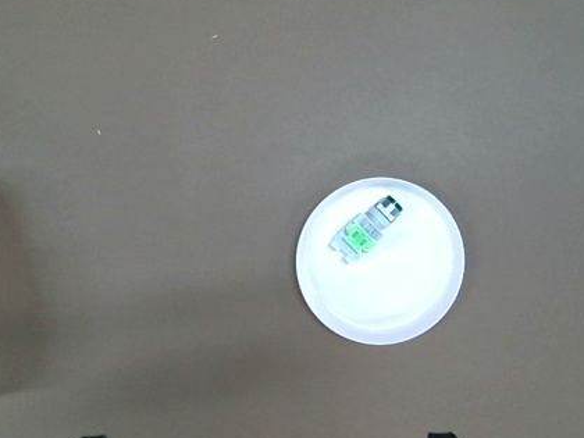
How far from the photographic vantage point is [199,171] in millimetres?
608

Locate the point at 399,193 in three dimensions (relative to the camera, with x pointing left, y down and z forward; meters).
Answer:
(-0.118, -0.027, 0.588)

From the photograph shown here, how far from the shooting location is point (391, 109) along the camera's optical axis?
0.596m

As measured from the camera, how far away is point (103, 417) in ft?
2.035

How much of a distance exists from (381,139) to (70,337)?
421mm

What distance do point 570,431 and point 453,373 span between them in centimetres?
15.2

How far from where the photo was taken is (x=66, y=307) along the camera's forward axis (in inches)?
24.38

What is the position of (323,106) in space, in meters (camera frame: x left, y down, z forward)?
(-0.035, -0.123, 0.599)

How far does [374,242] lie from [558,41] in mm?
297

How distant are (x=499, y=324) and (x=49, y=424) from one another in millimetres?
535

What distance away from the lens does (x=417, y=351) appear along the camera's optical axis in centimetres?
60.0

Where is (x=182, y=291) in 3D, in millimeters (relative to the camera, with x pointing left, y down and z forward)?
(124, 83, 612)

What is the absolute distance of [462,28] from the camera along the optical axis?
1.934 feet

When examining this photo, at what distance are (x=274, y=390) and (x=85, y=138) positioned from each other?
35.6 centimetres

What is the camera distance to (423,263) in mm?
595

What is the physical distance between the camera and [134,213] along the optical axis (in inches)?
24.12

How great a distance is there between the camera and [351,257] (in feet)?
1.926

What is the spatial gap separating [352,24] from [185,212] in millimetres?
276
